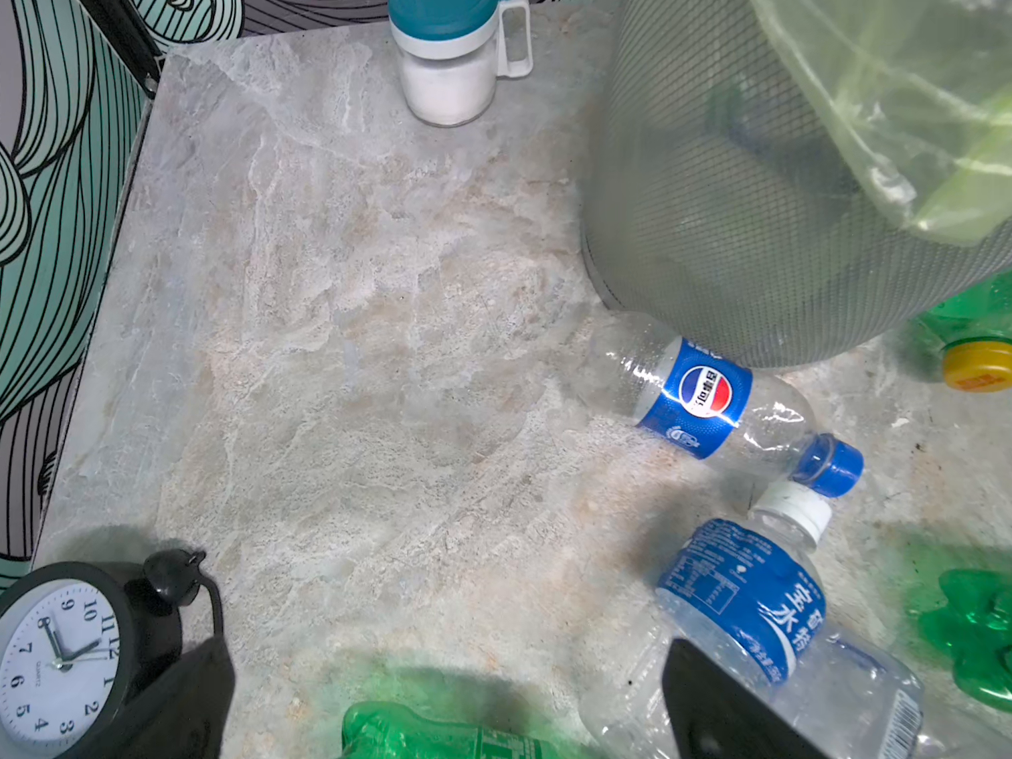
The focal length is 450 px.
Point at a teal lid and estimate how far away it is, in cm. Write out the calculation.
Pixel: (431, 12)
Opposite edges: (389, 13), (493, 13)
Size in pixels = 493 − 389 = 104 px
True size ≈ 7.9 cm
Distance = focal length × true size ÷ size in pixels = 450 × 7.9 ÷ 104 = 34.2 cm
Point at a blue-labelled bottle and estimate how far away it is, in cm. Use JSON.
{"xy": [734, 416], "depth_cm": 24.4}
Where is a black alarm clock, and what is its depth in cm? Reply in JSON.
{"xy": [78, 636], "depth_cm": 26.2}
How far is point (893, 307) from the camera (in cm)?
21.6
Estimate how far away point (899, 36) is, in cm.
11.3
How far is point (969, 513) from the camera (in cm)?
26.7
